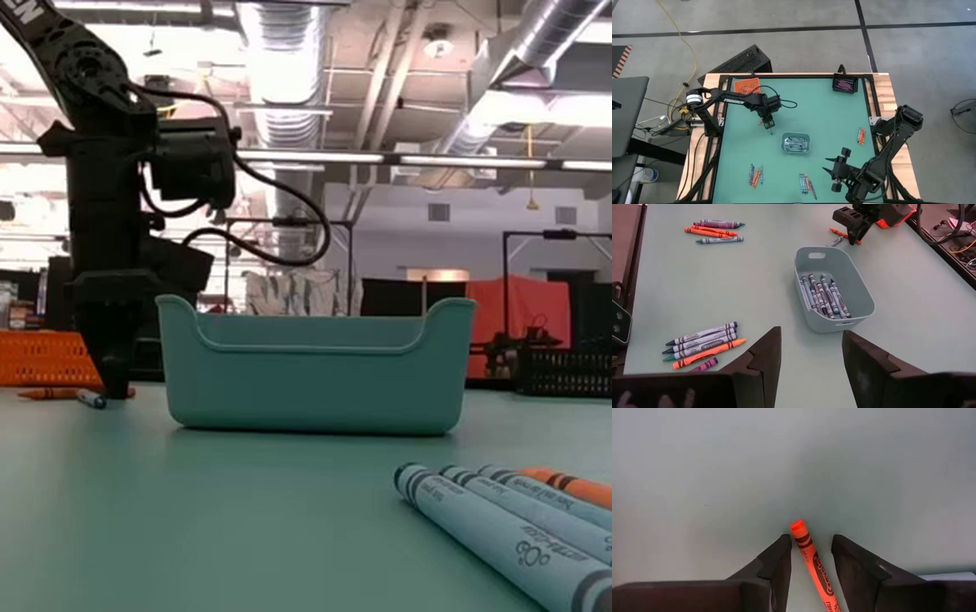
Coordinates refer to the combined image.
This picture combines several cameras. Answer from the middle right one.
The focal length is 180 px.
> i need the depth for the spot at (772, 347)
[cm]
around 7.9 cm
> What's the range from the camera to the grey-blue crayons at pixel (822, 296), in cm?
around 33.4 cm
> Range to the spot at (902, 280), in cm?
around 42.7 cm
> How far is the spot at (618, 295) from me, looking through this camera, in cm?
around 25.5 cm
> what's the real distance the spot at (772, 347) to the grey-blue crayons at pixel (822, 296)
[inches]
around 10.3 in
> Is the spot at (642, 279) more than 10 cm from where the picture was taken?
yes
